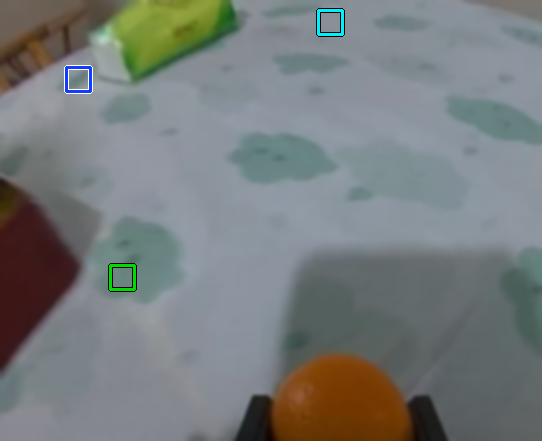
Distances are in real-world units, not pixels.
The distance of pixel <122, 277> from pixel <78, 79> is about 38 cm.
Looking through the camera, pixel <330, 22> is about 41 cm away.
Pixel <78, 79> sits 47 cm from the camera.
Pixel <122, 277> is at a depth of 19 cm.
